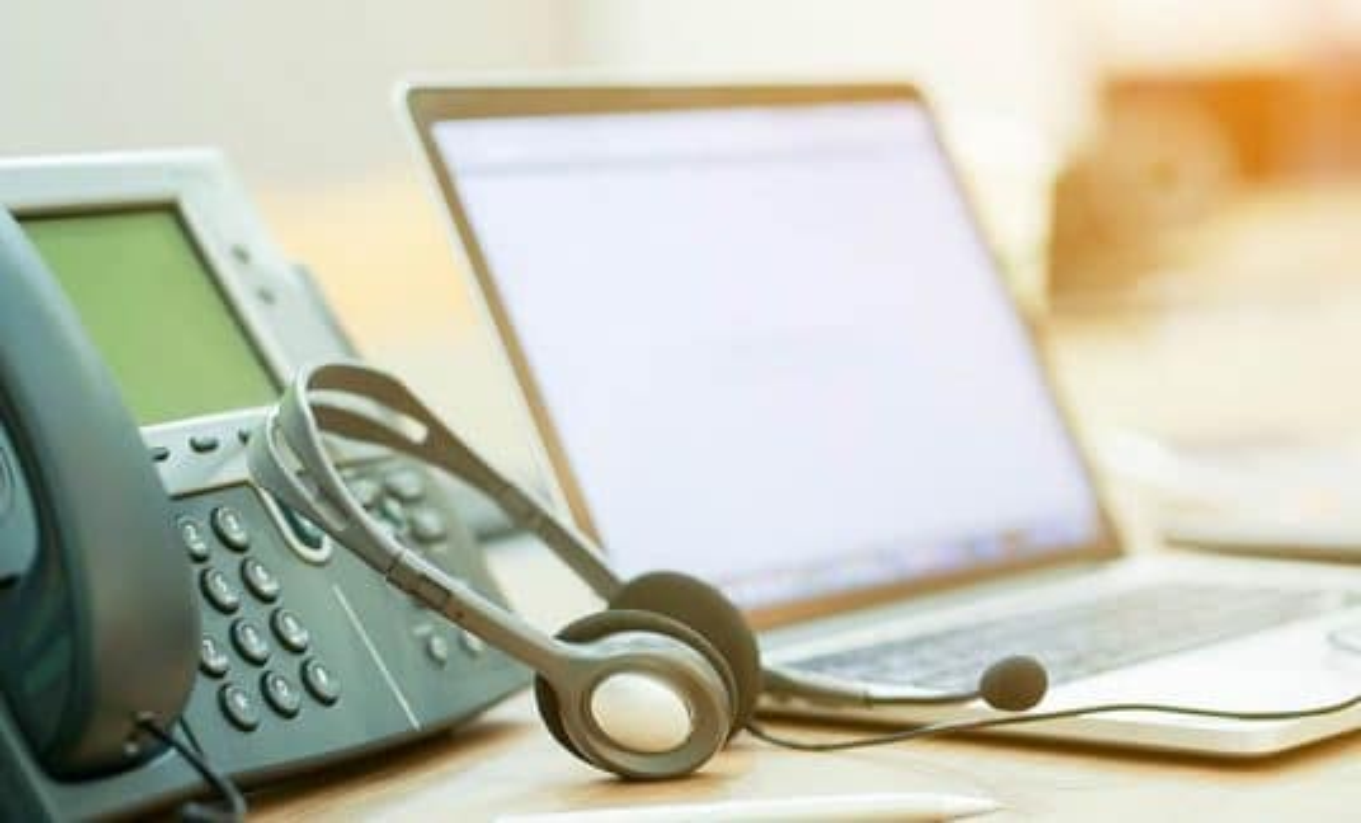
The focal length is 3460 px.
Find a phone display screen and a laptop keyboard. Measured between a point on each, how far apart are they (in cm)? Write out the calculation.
Phone display screen: at (153, 311), depth ≈ 108.0 cm
Laptop keyboard: at (1080, 636), depth ≈ 116.5 cm
Gap in the image plane ≈ 31.8 cm
Depth gap = 116.5 - 108.0 = 8.5 cm
Distance = √(gap in the image plane² + depth gap²) = √(31.8² + 8.5²) = 32.9 cm
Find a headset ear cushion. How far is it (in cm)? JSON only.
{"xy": [618, 628], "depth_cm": 100.4}
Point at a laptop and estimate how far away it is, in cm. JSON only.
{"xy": [844, 410], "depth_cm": 129.2}
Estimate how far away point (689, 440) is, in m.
1.231
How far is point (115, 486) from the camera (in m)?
0.897
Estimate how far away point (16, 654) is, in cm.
90.0
